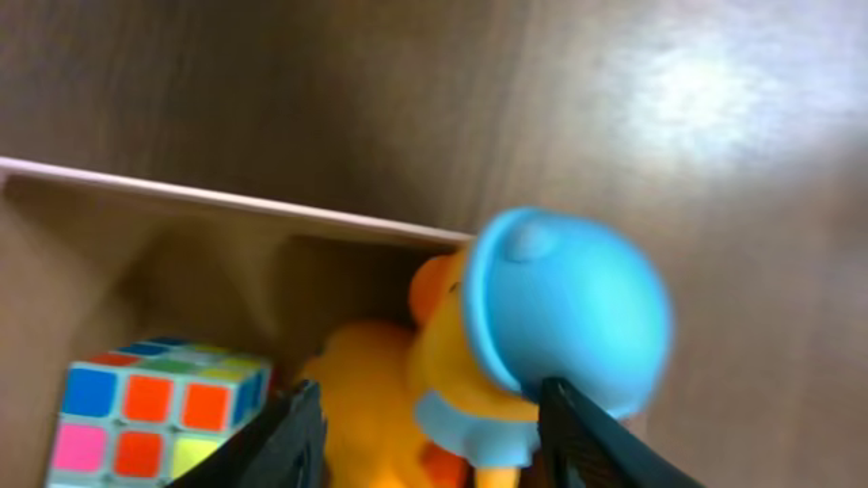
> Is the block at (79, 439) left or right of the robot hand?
left
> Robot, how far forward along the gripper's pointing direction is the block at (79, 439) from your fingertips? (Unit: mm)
33
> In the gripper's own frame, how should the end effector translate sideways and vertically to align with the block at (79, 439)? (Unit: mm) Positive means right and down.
-120, 53
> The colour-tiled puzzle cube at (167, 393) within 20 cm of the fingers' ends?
Yes
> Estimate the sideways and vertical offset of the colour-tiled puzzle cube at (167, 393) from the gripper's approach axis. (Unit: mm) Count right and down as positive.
-92, 41
